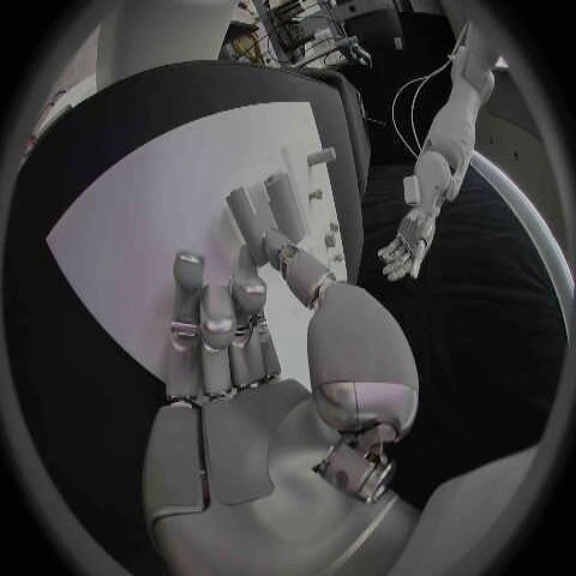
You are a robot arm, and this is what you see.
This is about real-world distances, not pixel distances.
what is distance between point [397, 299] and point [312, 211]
35.4 in
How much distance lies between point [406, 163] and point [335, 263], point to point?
93.2 in
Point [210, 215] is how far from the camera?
4.4 in
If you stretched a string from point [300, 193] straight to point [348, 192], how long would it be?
14.2 in
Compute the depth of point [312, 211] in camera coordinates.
9.4 in
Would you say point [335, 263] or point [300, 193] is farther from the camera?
point [335, 263]
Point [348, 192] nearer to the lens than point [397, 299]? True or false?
true
